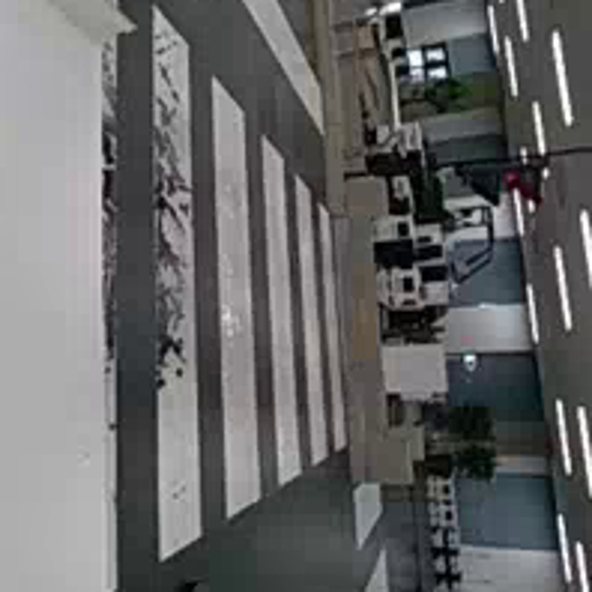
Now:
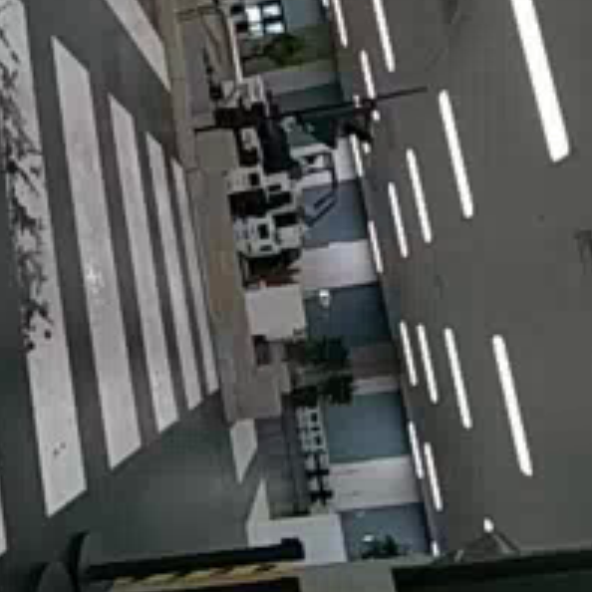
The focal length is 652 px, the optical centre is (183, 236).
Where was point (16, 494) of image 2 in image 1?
[132, 534]
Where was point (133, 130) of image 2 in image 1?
[282, 171]
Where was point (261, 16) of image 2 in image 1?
[423, 60]
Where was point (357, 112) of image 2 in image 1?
[523, 166]
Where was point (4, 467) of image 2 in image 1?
[123, 504]
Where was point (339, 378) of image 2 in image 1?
[478, 449]
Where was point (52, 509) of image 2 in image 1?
[165, 553]
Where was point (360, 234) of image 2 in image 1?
[515, 297]
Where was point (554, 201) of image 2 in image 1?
out of view
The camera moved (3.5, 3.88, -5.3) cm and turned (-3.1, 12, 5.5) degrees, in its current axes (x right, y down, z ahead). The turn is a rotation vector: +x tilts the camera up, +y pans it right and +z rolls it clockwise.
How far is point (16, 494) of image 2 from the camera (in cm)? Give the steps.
Match in image 1: (132, 534)
Lens distortion: small
Corrected for the turn = (132, 534) rotated by (3.1, -12, -5.5) degrees = (21, 512)
Shift in y = 512 − 494 = 18 px
Pixels from centre = 512 − 236 = 276 px
Depth = (focal length × move down − pixels from centre × move ahead) / shift = (652 × 3.88 − 276 × (-5.3)) / 18 = (2529.76 − (-1462.8)) / 18 = 3992.56 / 18 = 221.8 cm
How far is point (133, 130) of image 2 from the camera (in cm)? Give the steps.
Match in image 1: (282, 171)
Lens distortion: small
Corrected for the turn = (282, 171) rotated by (3.1, -12, -5.5) degrees = (137, 133)
Shift in x = 137 − 133 = 4 px, too small to triangulate
Depth by eye ≈ 489.2 cm
